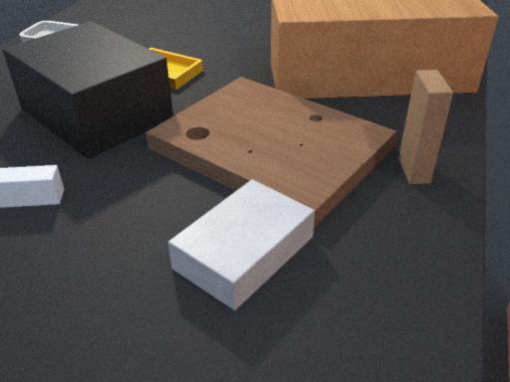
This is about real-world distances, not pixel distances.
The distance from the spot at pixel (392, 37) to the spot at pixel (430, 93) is 18.0 cm.
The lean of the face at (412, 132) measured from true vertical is 0°.
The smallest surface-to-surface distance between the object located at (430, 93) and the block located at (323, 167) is 1.3 cm.
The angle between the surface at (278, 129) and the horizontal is 0°.
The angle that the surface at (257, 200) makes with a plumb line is 90°.
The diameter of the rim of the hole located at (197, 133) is 2.5 cm.
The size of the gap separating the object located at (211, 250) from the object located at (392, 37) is 20.3 cm.
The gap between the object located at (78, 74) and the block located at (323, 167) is 2.0 cm.
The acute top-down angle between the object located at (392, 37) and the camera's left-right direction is 3°.
